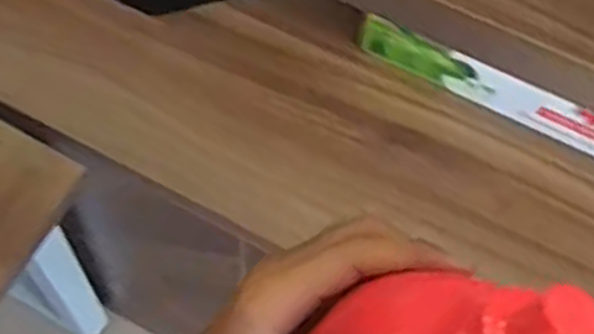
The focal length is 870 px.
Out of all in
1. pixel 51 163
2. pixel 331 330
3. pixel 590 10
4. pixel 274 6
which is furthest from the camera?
pixel 274 6

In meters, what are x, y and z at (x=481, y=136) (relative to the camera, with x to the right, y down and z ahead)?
(0.182, -0.030, 0.880)

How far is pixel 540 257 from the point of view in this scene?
838 mm

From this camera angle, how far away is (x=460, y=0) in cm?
44.4

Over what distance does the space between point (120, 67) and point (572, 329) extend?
2.454 feet

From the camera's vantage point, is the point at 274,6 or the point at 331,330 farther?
the point at 274,6

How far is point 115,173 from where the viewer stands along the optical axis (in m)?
1.032

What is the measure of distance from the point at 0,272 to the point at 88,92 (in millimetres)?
242

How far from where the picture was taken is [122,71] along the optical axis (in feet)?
3.104

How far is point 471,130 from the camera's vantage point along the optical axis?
2.897 feet

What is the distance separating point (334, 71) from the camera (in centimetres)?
91.1

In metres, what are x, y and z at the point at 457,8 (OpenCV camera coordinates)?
(0.081, -0.080, 0.446)

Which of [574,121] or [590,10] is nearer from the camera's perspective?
[590,10]

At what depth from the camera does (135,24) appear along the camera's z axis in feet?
3.067

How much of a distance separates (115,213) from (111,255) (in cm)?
7.2

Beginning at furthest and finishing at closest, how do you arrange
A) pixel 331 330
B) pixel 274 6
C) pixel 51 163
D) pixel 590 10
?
pixel 274 6
pixel 51 163
pixel 590 10
pixel 331 330

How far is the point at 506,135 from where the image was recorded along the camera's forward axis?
87.6 centimetres

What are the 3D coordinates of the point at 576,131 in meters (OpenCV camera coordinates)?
(0.261, -0.033, 0.837)

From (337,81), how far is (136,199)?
1.036ft

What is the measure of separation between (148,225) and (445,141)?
409mm

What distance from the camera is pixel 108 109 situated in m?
0.954

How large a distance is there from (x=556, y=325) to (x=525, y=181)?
0.611 m
